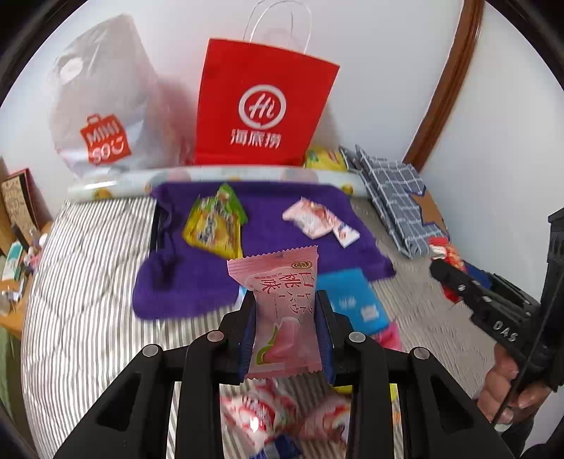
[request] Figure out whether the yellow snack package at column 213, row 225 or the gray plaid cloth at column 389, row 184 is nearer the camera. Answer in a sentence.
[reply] The yellow snack package is nearer the lens.
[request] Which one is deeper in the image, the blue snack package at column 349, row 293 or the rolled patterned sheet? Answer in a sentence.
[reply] That would be the rolled patterned sheet.
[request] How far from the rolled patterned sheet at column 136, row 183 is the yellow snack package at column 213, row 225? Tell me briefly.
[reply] approx 7.2 inches
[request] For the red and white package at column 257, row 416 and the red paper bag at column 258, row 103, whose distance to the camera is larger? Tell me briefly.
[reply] The red paper bag, I'd say.
